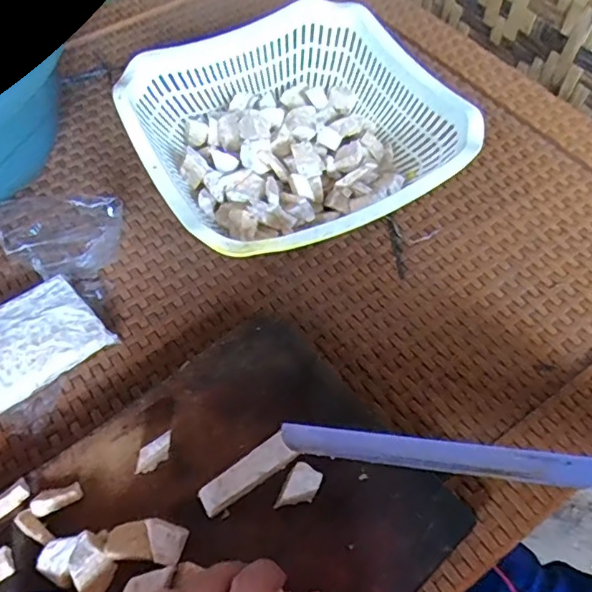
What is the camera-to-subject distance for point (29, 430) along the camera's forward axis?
1.458ft

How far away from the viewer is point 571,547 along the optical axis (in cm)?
107.3

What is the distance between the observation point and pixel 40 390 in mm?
451

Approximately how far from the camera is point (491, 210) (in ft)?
1.840

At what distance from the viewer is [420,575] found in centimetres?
36.0

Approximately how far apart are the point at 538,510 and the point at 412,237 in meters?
0.260

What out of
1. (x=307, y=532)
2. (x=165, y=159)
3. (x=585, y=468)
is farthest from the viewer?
(x=165, y=159)

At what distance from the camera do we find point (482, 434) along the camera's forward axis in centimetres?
44.5

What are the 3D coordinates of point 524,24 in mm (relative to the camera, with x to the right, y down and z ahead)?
(320, -381, 795)

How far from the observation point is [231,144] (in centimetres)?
56.3

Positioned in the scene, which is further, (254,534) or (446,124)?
(446,124)

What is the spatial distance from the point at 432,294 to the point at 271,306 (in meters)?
0.147

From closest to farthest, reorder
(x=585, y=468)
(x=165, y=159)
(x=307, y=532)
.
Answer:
(x=585, y=468)
(x=307, y=532)
(x=165, y=159)

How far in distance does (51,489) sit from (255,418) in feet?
0.492

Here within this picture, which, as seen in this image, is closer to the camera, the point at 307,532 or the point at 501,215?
the point at 307,532

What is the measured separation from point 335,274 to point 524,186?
0.222 metres

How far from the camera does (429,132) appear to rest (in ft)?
1.802

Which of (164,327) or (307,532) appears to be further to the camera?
(164,327)

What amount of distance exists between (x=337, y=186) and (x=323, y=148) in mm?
49

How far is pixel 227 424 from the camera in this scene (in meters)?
0.419

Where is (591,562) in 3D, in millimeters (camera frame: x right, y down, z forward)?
(548, 495, 1057)

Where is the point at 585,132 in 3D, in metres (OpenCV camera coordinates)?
(0.309, -0.175, 0.607)

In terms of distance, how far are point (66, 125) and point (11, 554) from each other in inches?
18.15
